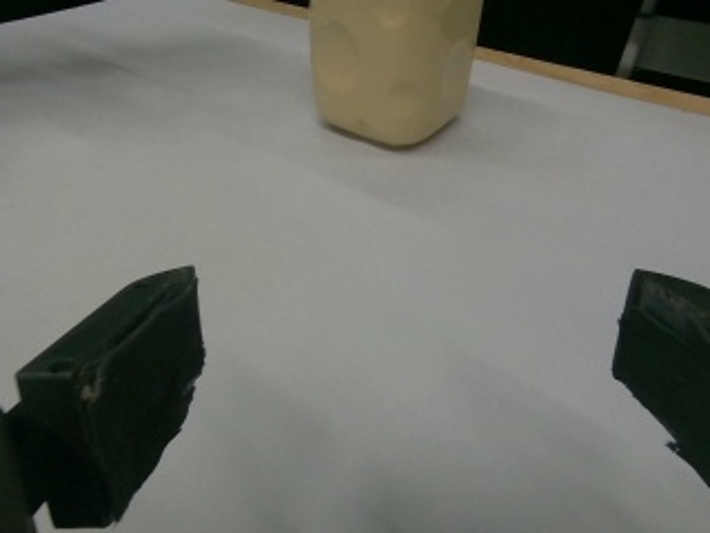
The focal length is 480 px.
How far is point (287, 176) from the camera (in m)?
0.275
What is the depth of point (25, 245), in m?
0.228
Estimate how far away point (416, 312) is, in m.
0.198
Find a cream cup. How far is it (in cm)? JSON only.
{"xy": [393, 61], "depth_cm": 25.7}
